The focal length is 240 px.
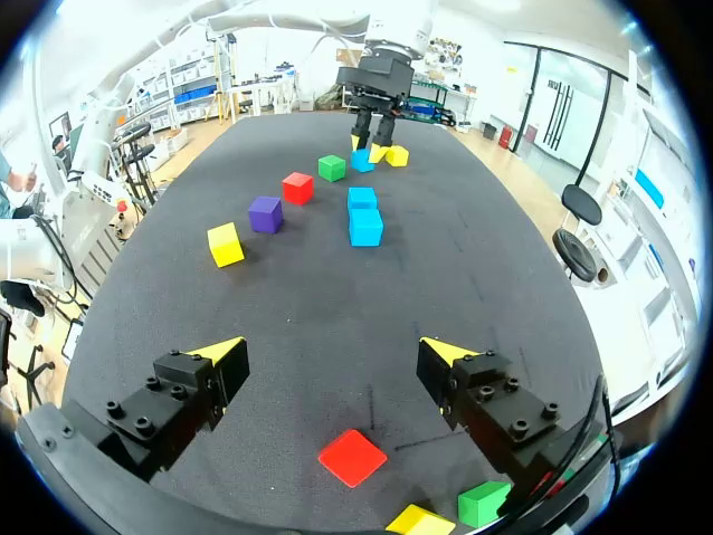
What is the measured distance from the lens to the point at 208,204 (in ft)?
0.933

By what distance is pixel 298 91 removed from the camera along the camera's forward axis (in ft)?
10.058

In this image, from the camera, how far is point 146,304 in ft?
0.569

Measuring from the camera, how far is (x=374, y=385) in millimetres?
165

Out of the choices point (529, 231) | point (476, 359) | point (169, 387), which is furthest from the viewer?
point (529, 231)

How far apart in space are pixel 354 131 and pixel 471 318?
0.337 meters

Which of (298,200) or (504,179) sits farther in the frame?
(504,179)

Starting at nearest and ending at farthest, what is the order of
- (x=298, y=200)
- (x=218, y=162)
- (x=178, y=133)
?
1. (x=298, y=200)
2. (x=218, y=162)
3. (x=178, y=133)

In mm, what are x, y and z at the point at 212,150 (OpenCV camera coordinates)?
(-321, -264, 412)

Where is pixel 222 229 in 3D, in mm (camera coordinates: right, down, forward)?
(-135, -38, 211)

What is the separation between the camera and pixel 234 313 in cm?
18.9

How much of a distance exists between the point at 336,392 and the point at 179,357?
125mm

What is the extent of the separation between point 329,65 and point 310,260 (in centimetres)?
424.5

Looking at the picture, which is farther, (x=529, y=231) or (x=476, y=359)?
(x=529, y=231)

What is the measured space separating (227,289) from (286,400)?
0.119 m

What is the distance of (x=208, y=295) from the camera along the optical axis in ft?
0.643

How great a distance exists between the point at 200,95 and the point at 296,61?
187.2 cm

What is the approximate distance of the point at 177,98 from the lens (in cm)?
253.7

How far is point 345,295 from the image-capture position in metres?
0.216

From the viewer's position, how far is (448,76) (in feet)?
10.469

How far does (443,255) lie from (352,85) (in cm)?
25.8

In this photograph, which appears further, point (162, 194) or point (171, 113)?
point (171, 113)

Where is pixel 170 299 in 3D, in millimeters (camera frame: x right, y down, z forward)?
(-188, 35, 184)
